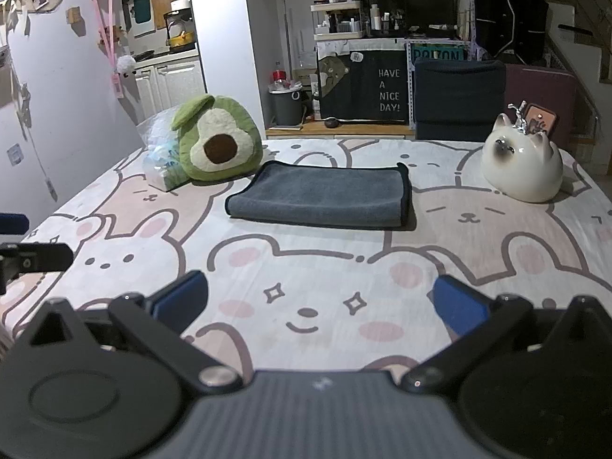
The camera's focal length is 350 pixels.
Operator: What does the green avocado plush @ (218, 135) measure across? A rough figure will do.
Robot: 17 centimetres.
